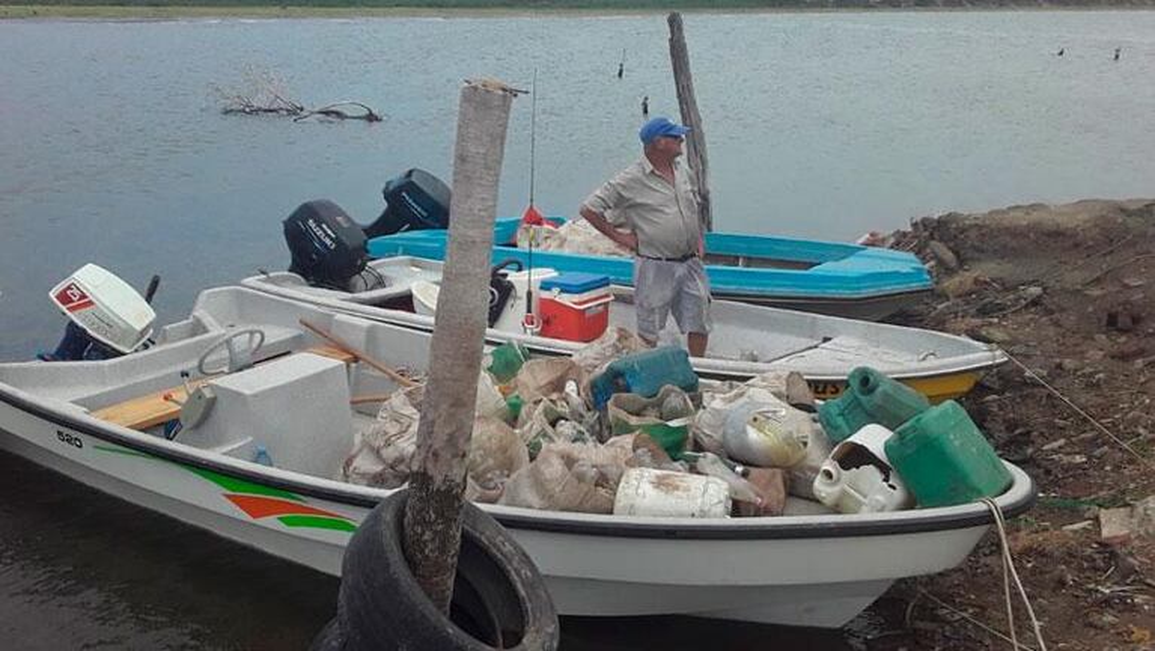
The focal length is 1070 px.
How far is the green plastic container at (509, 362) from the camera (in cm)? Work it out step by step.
Edge pixels: (521, 344), (493, 377)
Real size: about 25.2 cm
Apparent size = sqrt((521 - 493)^2 + (377 - 344)^2) = 43 px
Depth = focal length * real size / apparent size = 1070 * 25.2 / 43 = 627.1 cm
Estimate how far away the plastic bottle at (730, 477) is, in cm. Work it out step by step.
Edge pixels: (698, 456), (761, 505)
Real size: about 35.1 cm
Apparent size = sqrt((761 - 698)^2 + (505 - 456)^2) = 80 px
Depth = focal length * real size / apparent size = 1070 * 35.1 / 80 = 469.5 cm
